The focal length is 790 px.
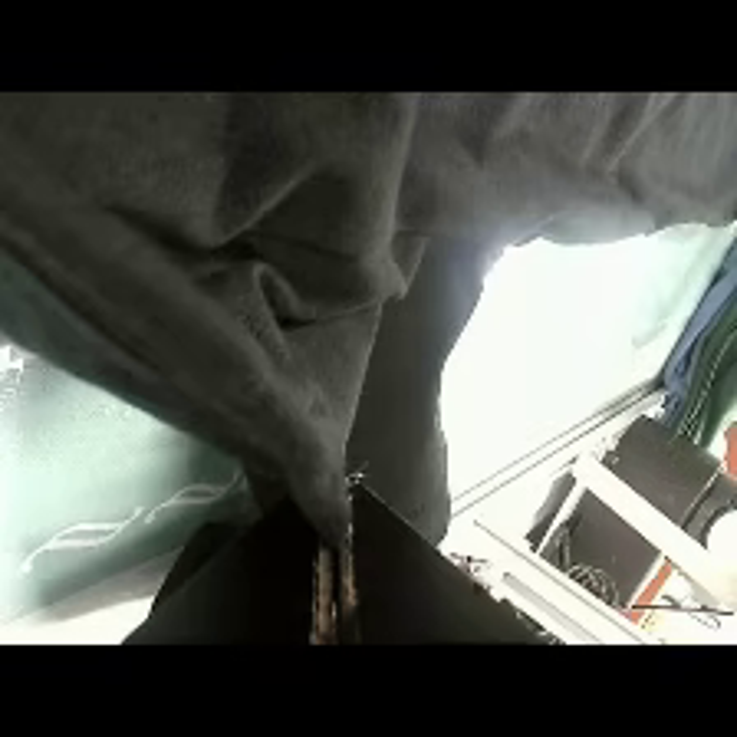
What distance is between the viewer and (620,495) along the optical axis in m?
0.589

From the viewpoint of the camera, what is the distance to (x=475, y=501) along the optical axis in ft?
1.433

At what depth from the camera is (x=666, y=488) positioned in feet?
1.953

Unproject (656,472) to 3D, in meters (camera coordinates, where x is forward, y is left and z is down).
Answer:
(0.603, -0.239, 0.069)

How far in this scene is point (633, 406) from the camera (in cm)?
61.9

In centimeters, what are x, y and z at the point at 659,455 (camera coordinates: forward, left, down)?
(60.9, -24.4, 5.7)

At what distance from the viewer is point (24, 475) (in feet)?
0.533

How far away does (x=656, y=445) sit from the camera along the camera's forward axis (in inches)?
24.18

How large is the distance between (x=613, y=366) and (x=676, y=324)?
0.121 meters

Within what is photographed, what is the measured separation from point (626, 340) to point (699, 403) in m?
0.198

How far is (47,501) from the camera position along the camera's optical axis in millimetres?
172

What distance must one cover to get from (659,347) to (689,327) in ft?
0.204

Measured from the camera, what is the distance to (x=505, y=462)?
17.53 inches

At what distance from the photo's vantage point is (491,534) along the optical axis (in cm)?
49.8

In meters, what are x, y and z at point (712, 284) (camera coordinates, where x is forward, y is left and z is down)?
(0.634, -0.296, -0.078)
